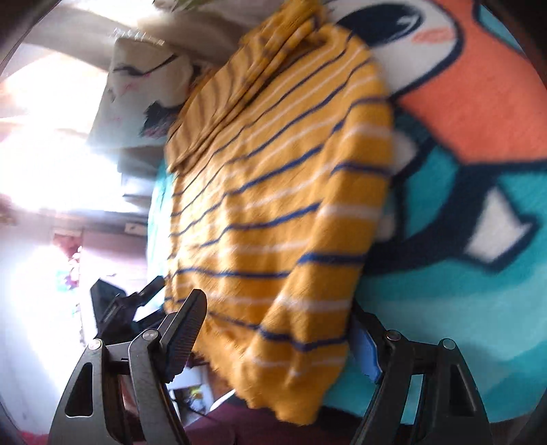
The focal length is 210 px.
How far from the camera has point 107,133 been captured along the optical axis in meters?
0.351

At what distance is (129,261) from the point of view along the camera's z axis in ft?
5.103

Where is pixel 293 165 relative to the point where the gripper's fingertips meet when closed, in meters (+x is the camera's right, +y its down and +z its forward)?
(0.016, -0.086, 0.015)

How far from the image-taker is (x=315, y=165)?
12.8cm

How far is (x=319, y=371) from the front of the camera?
96 mm

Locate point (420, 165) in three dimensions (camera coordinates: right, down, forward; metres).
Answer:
(0.084, -0.039, 0.091)

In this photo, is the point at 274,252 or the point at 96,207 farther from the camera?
the point at 96,207

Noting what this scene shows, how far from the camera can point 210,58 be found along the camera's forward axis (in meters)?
0.323

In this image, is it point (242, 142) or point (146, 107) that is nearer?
point (242, 142)

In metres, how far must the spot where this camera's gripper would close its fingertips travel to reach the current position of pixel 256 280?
0.030

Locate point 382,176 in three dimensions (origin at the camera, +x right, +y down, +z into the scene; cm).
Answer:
(5.4, -2.8, 8.8)

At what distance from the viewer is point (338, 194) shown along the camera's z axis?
91 millimetres

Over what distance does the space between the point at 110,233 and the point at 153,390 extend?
200.3cm

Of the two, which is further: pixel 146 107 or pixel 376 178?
pixel 146 107

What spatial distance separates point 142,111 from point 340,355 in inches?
20.43

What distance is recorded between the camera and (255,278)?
0.157 metres

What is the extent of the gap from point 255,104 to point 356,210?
0.177 m

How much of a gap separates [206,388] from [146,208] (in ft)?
6.118

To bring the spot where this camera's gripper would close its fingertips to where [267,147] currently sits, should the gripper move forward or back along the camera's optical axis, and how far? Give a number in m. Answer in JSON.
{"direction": "forward", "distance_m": 0.041}

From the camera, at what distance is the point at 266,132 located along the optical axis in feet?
0.572

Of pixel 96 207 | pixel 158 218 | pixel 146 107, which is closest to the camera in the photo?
pixel 146 107

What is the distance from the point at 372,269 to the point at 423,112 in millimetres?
100

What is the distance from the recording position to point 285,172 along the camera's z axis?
0.494 ft

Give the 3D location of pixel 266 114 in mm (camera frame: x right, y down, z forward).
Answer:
(-3, -115, 179)

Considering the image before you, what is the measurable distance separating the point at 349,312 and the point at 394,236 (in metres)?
0.049

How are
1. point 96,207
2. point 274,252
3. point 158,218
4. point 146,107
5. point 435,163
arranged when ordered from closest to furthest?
point 435,163 → point 274,252 → point 146,107 → point 158,218 → point 96,207

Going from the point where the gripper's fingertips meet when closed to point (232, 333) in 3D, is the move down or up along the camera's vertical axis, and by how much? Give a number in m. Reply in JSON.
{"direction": "down", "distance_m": 0.051}
